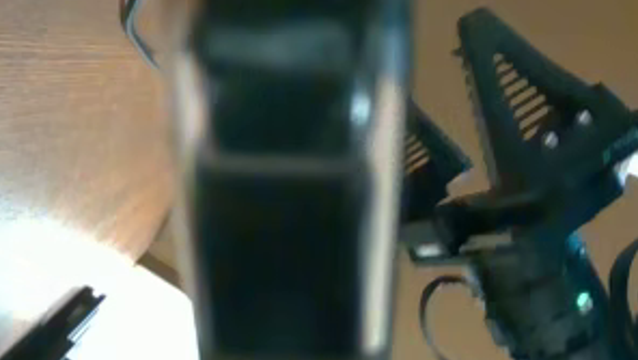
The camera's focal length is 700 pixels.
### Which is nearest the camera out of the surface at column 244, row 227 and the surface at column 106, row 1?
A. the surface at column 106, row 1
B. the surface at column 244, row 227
B.

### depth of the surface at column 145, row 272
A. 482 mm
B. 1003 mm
B.

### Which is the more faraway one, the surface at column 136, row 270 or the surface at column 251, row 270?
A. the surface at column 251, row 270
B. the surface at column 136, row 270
B.

